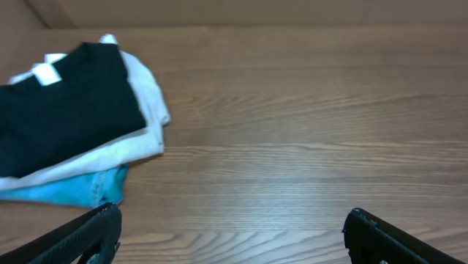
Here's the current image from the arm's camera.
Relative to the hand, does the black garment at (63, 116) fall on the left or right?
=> left
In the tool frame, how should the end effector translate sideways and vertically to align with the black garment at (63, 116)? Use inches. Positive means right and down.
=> -10.7, 2.8
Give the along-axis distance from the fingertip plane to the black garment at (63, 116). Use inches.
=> 10.9
